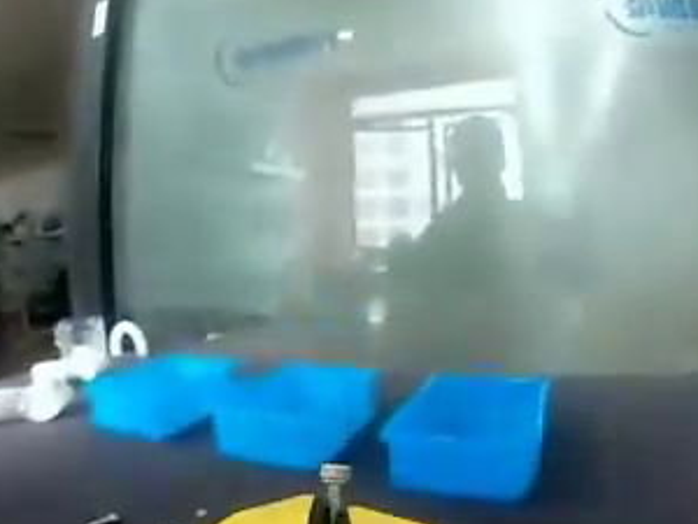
Next, the distance between pixel x=610, y=45 and pixel x=524, y=366. Report lengths in meters. 0.476 m
Is pixel x=257, y=282 nearer to the point the photo was taken from than pixel x=559, y=22? nope
What's the 3D distance pixel x=389, y=105 to pixel x=506, y=515, in meters? 0.584 m
Looking at this photo, what's the depth of pixel x=524, y=366, in meters? 0.658 m
Quick one: depth of pixel x=610, y=45, in meters? 0.580 m
